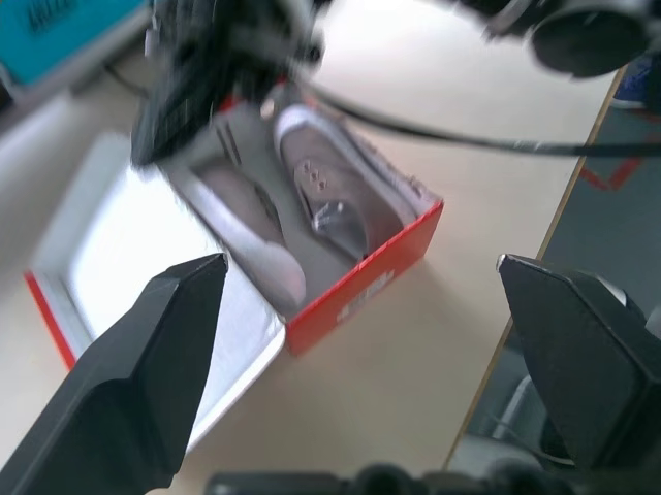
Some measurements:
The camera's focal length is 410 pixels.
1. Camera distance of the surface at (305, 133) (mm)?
349
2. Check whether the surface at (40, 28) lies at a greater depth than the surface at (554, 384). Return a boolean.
True
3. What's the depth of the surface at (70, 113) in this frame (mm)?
465
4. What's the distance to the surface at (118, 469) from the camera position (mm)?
62
